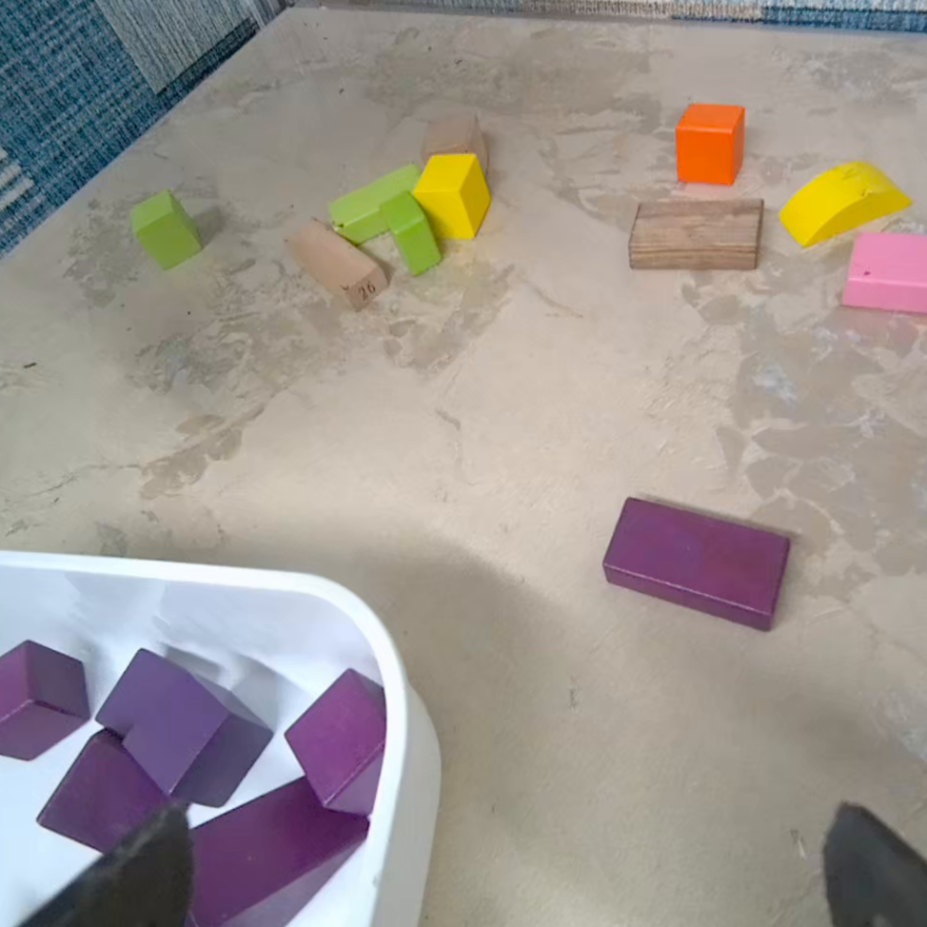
Query: Making a collage where they overlap and the real depth order is kept, which of the purple bar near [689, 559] or the lime green block near [360, 222] goes in front?
Result: the purple bar
Query: Does the lime green block near [360, 222] sit sideways between the purple bar and the image's right edge?
Result: no
Query: Seen from the camera, does reaching the purple bar from its left put the hand between the small dark purple matte brick near [341, 729] and the purple bar?
Result: yes
Query: If detections are sorted by top-left-origin y in ascending order, which comes first, the lime green block near [360, 222] or the purple bar?
Result: the lime green block
Query: If two balls were rolled at equal speed straight from the camera, one to the purple bar and one to the lime green block near [360, 222], which object would be hit later, the purple bar or the lime green block near [360, 222]?
Result: the lime green block
Query: Scanning this photo from top to bottom, which of the small dark purple matte brick near [341, 729] or the lime green block near [360, 222] do you reach last?
Result: the small dark purple matte brick
